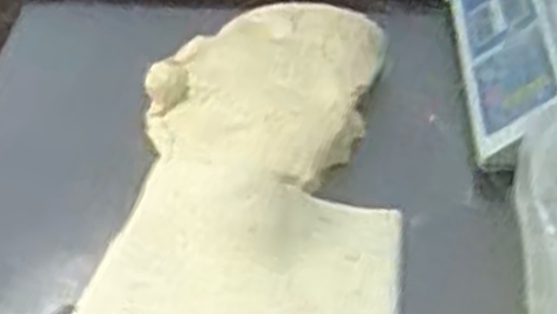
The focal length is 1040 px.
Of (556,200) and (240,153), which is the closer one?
(556,200)

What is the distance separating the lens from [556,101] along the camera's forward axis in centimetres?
85.1

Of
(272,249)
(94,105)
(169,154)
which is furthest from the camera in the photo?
(94,105)

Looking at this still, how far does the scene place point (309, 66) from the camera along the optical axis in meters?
1.00

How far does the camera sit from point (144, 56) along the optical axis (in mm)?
1068

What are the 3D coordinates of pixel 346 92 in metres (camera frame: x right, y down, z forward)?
(0.062, -0.059, 0.947)

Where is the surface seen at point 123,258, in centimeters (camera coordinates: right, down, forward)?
(-12.3, 8.1, 85.5)

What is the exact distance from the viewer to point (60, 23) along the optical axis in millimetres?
1169

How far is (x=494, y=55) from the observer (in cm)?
96.5

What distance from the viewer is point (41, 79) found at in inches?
42.70

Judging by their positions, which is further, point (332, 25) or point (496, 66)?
point (332, 25)

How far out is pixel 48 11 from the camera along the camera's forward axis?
1187mm

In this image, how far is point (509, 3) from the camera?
100.8 cm

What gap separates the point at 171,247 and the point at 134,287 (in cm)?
4.8

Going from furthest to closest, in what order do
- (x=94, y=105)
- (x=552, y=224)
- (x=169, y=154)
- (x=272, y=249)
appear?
1. (x=94, y=105)
2. (x=169, y=154)
3. (x=272, y=249)
4. (x=552, y=224)

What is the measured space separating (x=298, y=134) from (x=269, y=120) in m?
0.04

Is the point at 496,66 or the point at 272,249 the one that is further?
the point at 496,66

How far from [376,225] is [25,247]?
0.29 m

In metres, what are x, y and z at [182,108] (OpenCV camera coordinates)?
(-0.088, -0.045, 0.972)

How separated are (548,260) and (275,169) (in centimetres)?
24.9

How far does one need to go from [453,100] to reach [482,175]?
0.12m

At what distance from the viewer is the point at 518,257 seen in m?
0.80

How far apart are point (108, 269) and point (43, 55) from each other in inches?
13.85
